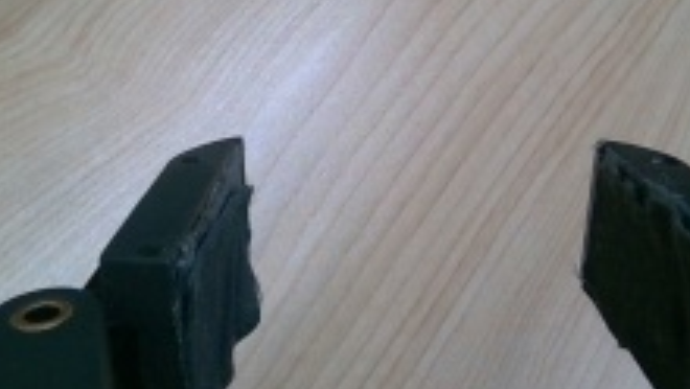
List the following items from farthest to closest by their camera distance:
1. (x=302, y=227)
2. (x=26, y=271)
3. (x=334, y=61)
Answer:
(x=334, y=61) > (x=302, y=227) > (x=26, y=271)

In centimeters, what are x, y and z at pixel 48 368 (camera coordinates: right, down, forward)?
(-2.6, 1.5, 6.1)

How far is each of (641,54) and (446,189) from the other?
95 mm

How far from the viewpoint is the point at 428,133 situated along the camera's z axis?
0.657 feet

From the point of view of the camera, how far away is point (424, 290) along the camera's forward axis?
0.182 m

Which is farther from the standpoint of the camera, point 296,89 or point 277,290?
point 296,89

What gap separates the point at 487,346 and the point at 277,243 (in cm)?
6.2

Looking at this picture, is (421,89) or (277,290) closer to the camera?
(277,290)

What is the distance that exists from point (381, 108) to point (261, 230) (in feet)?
0.172

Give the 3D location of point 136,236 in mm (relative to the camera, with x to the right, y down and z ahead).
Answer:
(-23, 5, 76)

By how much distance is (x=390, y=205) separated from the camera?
189 millimetres

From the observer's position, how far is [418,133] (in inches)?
7.86

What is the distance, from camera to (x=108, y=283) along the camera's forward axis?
0.235 ft

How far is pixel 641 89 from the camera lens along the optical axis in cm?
22.7

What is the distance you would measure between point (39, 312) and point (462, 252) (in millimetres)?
135

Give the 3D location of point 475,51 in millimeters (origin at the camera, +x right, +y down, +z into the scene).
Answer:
(41, -45, 215)

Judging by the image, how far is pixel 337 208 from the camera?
185mm

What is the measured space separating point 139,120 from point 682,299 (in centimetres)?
14.2

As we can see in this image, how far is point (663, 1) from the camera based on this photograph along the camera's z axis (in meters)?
0.245

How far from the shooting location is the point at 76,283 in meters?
0.162

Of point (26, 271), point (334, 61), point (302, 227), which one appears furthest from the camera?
point (334, 61)

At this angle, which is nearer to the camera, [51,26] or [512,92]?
[51,26]

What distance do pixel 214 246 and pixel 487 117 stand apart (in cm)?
14.3
